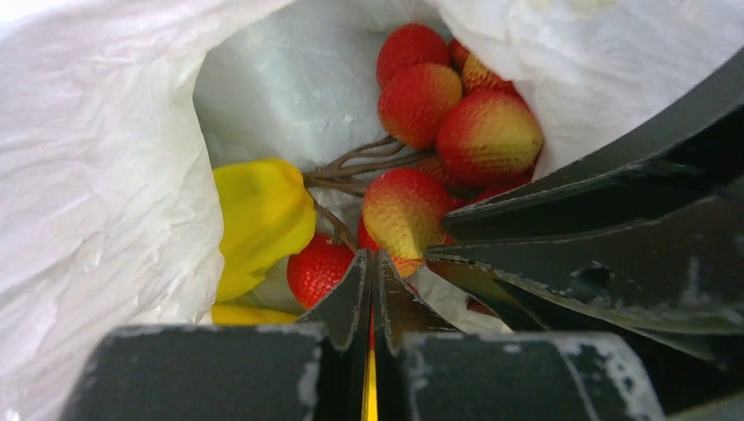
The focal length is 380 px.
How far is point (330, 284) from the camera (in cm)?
16.8
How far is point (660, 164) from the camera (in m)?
0.075
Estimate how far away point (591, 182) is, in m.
0.090
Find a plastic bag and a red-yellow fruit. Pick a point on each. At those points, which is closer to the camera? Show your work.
Plastic bag: pixel (112, 224), depth ≈ 8.1 cm
Red-yellow fruit: pixel (422, 92), depth ≈ 15.0 cm
Compare the depths: 8.1 < 15.0
Closer to the camera: plastic bag
